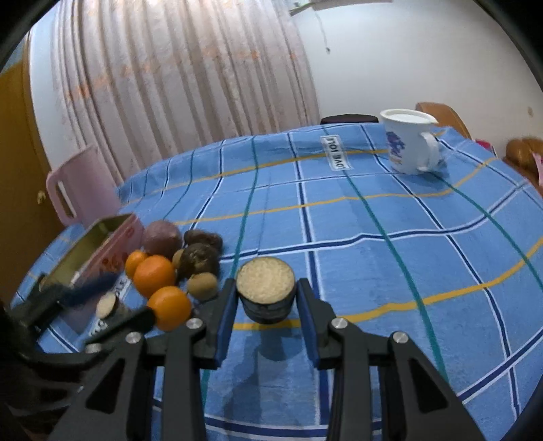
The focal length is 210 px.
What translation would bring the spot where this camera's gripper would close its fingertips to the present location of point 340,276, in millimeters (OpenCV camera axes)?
(59, -1, 28)

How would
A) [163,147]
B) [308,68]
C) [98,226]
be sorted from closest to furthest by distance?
[98,226]
[163,147]
[308,68]

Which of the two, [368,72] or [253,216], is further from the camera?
[368,72]

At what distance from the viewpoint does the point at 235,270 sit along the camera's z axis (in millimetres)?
196

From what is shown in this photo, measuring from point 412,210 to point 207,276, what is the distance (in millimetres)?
232

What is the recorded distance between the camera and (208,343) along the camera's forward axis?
71 millimetres

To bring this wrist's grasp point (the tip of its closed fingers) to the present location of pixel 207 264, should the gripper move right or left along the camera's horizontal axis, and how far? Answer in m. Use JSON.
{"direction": "left", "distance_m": 0.052}

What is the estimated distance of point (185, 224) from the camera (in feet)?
0.97

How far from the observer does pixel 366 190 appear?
0.25 metres

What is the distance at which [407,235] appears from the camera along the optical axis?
6.69 inches

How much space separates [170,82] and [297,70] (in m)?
1.51

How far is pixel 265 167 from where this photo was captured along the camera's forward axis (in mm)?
388

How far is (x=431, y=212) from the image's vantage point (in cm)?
18.6

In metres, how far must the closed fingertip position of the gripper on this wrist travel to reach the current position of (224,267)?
0.09

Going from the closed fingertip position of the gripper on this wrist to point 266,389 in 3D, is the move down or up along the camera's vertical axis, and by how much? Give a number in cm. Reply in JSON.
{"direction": "down", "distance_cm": 5.9}

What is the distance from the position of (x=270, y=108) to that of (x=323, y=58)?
3.619 ft

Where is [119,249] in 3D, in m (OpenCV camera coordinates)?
(-0.204, 0.024, 0.239)

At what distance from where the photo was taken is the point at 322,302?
95 mm

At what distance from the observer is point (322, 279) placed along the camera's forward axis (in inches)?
6.31

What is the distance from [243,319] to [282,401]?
7.1 centimetres

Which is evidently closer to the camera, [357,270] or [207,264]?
[357,270]

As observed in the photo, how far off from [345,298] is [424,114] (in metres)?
0.34

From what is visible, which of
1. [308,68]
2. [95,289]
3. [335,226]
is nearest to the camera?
[95,289]

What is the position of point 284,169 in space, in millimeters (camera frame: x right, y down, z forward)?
(36, -114, 365)

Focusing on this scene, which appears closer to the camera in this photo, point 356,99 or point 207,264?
point 207,264

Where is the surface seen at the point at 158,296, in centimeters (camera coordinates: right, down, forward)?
(-8.4, 5.1, 14.4)

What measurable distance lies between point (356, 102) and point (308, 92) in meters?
0.58
